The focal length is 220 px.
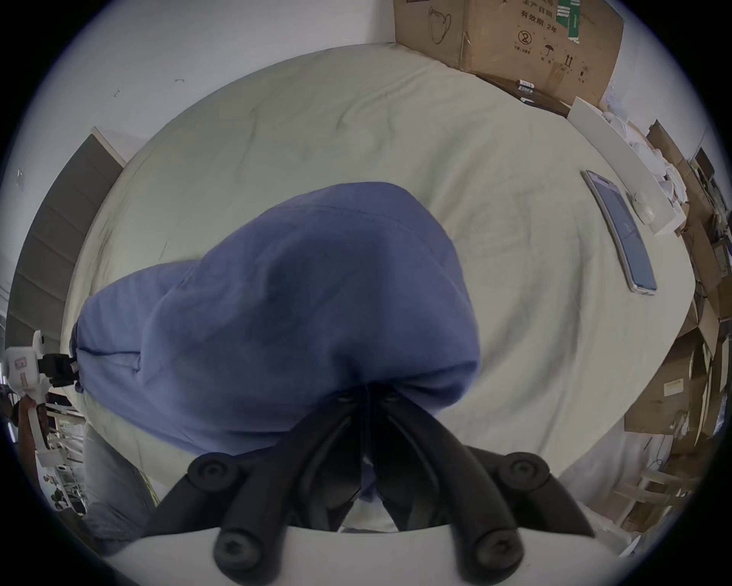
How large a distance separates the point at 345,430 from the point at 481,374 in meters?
0.07

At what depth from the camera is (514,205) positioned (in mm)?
133

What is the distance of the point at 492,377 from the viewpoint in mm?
97

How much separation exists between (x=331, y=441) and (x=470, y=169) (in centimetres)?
20.0

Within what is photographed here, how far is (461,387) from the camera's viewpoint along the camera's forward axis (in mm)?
98

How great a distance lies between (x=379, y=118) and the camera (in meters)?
0.18

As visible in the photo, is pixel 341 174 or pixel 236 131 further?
pixel 236 131

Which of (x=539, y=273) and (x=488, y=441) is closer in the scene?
(x=488, y=441)

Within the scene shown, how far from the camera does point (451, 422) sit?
0.09 meters

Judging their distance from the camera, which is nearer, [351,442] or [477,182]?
[351,442]

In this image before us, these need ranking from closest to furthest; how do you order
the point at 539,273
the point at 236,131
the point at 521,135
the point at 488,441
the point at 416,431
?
1. the point at 416,431
2. the point at 488,441
3. the point at 539,273
4. the point at 521,135
5. the point at 236,131

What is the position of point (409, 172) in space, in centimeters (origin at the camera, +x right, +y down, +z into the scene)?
(3.4, -9.4, 15.0)

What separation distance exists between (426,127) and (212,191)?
230mm

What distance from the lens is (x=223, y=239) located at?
0.15 m

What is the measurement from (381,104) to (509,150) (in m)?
0.16

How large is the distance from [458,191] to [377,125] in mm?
118

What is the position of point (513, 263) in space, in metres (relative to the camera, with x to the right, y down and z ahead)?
(0.094, -0.019, 0.117)

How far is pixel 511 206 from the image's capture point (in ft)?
0.43

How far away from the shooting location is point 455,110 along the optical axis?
18.6 cm

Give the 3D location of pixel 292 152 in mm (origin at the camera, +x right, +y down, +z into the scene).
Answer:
(-72, -138, 175)

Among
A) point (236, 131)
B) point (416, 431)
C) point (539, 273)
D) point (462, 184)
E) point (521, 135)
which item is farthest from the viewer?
point (236, 131)

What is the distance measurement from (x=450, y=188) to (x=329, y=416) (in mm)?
161

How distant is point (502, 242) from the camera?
0.12 m
